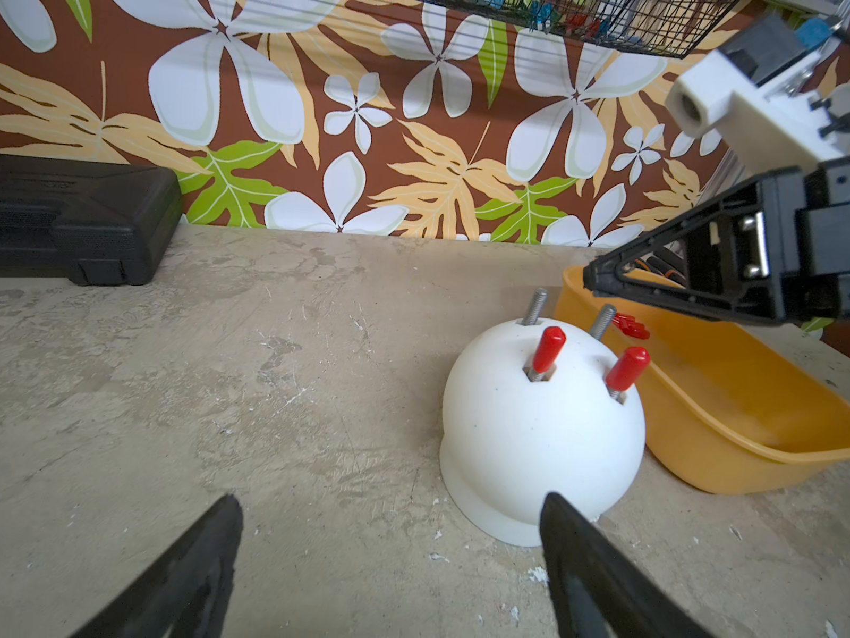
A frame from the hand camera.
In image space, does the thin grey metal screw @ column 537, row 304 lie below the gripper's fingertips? No.
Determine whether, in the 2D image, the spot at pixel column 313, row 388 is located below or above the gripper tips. In the 2D image, the spot at pixel column 313, row 388 is above the gripper tips.
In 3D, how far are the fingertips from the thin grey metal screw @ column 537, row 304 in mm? I estimate 164mm.
